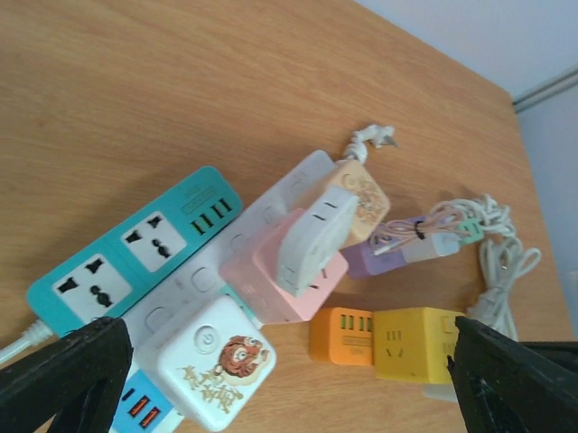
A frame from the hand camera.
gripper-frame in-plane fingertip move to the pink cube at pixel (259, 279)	left 0.020 meters / down 0.068 meters
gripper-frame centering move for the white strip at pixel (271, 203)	left 0.017 meters / down 0.057 meters
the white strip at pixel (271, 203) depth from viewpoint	0.314 meters
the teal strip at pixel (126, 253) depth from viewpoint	0.239 meters
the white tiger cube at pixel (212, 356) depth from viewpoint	0.192 meters
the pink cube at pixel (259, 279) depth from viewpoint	0.232 meters
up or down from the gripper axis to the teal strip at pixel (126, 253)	down
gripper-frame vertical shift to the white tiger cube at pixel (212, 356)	down 0.082 meters
